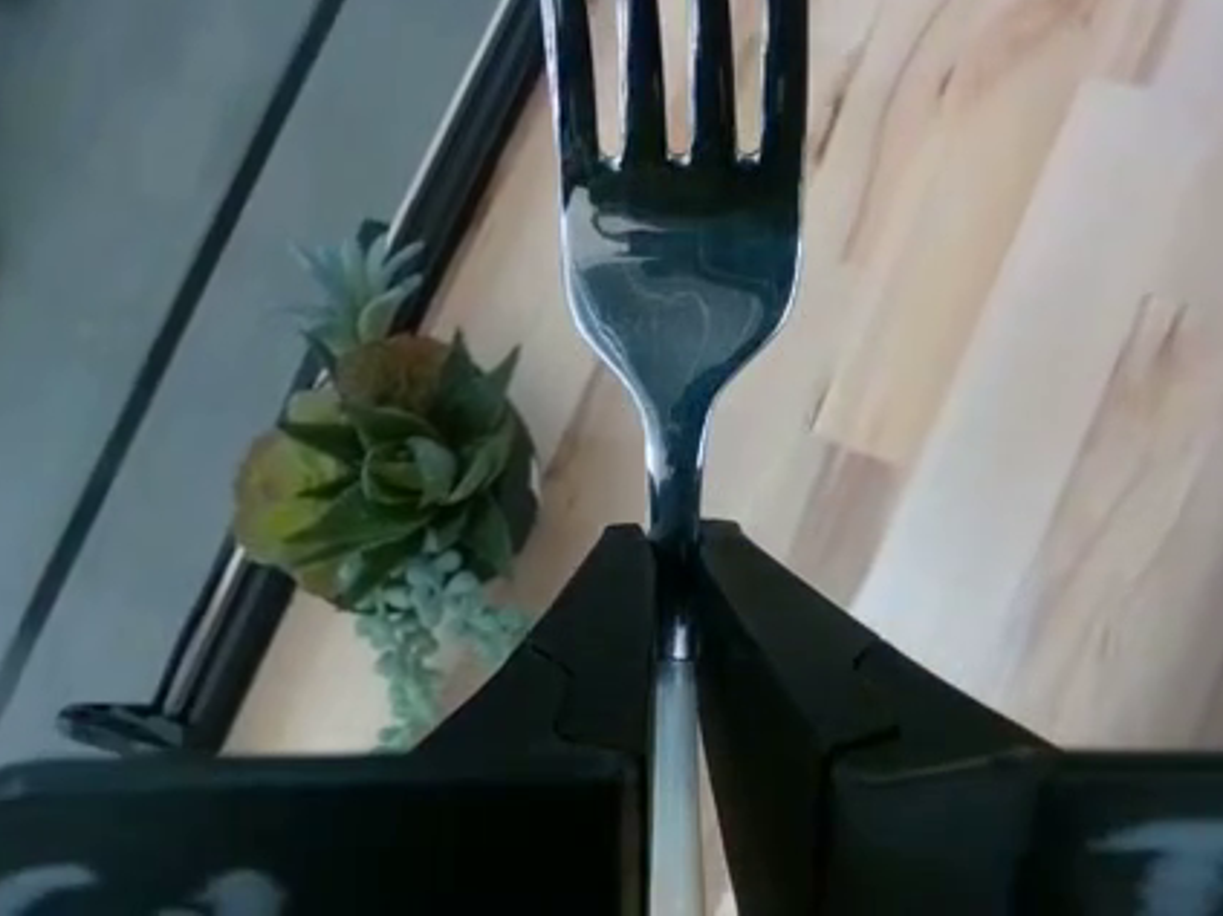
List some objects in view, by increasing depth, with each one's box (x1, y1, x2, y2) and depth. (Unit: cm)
- green succulent plant: [234, 335, 526, 610], 29.0 cm
- green succulent plant: [356, 549, 529, 748], 31.3 cm
- green succulent plant: [295, 231, 422, 358], 34.1 cm

